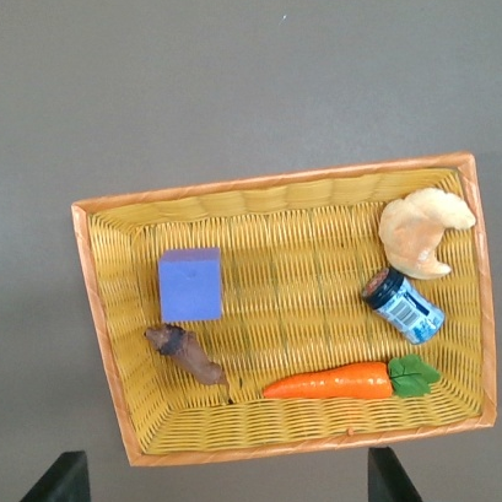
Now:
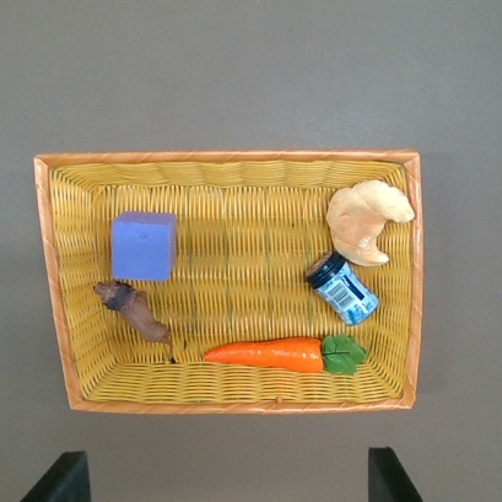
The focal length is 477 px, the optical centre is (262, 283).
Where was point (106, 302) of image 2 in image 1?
[159, 348]
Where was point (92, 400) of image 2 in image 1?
[152, 454]
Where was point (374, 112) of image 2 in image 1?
[415, 118]
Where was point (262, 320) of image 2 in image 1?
[319, 349]
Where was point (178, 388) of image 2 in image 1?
[241, 431]
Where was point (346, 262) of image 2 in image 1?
[405, 277]
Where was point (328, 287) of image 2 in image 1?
[390, 306]
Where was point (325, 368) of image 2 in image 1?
[395, 392]
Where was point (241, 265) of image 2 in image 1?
[291, 293]
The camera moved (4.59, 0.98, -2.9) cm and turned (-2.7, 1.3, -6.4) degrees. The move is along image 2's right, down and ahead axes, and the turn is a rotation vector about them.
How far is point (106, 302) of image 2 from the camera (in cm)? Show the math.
Same point in image 1: (159, 348)
Lens distortion: small
With the camera's turn undone = (159, 348) rotated by (2.7, -1.3, 6.4) degrees = (143, 313)
Parallax in x = 143 - 106 = 37 px
Pixels from centre = 143 - 262 = -119 px
Depth = (focal length * move right - pixels from centre * move ahead) / parallax = (477 * 4.59 - (-119) * (-2.9)) / 37 = (2189.43 - 345.1) / 37 = 1844.33 / 37 = 49.8 cm
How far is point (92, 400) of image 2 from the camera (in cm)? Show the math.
Same point in image 1: (152, 454)
Lens distortion: small
With the camera's turn undone = (152, 454) rotated by (2.7, -1.3, 6.4) degrees = (125, 416)
Parallax in x = 125 - 92 = 33 px
Pixels from centre = 125 - 262 = -137 px
Depth = (focal length * move right - pixels from centre * move ahead) / parallax = (477 * 4.59 - (-137) * (-2.9)) / 33 = (2189.43 - 397.3) / 33 = 1792.13 / 33 = 54.3 cm
